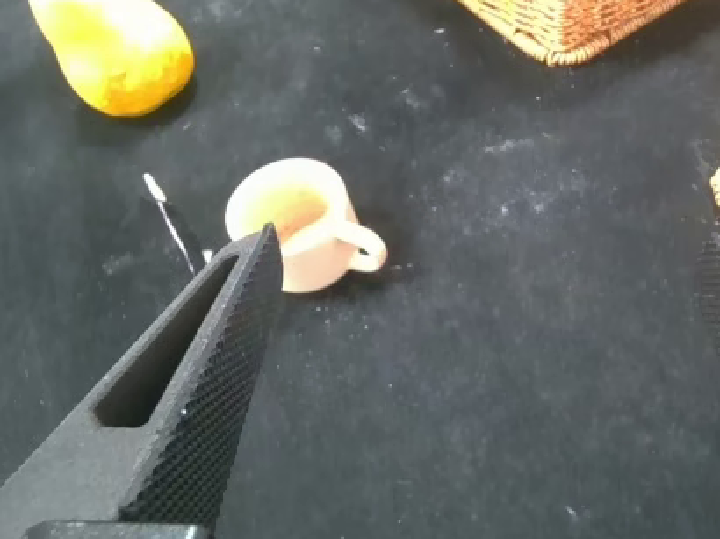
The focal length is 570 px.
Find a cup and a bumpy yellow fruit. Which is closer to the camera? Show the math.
Cup: at (292, 195), depth ≈ 27.0 cm
Bumpy yellow fruit: at (116, 35), depth ≈ 31.9 cm
Depths: 27.0 < 31.9
Answer: cup
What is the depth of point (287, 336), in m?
0.266
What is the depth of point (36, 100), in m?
0.378
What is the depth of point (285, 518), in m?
0.223
